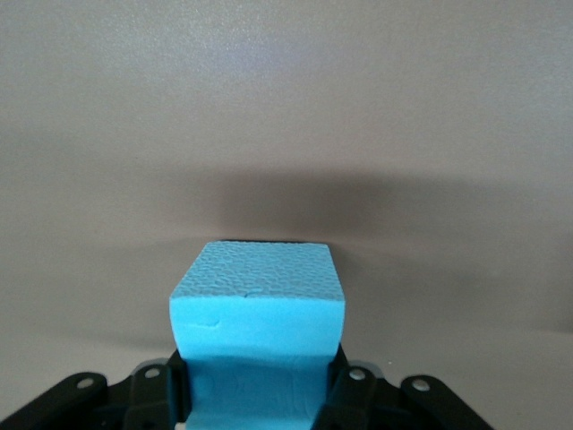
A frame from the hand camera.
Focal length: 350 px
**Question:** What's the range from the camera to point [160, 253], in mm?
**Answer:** 184 mm

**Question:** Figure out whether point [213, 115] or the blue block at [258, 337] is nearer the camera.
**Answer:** The blue block at [258, 337]

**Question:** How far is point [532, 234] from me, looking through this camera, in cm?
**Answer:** 18.3 cm

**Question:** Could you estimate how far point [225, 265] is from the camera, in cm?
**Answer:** 14.2 cm

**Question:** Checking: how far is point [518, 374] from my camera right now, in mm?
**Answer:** 209 mm

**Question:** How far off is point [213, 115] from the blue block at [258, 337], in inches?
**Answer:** 4.1 in

